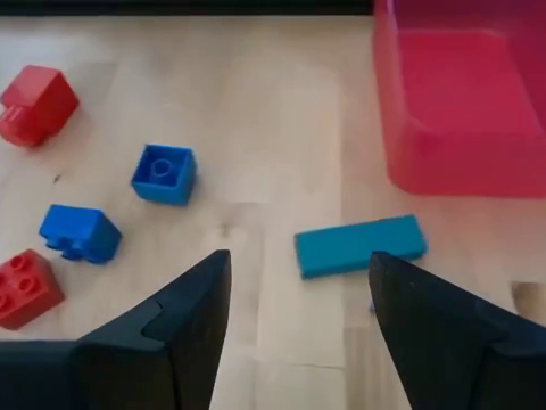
### Quick one: depth of the teal bar at (361, 246)? Tell me briefly.
Close to 20.9 centimetres.

### What depth would a depth sensor at the camera report for the red tray at (490, 92)? Tell me briefly.
Depth: 28.3 centimetres.

### Which sits further from the lens, the point at (331, 150) or the point at (472, 142)? Tell me briefly.
The point at (331, 150) is more distant.

### What's the distance to the point at (418, 193) from the camera position? Tell me briefly.
It's 23.9 centimetres away.

### Say the depth of the point at (291, 230). Tell me briefly.
About 23.1 centimetres.

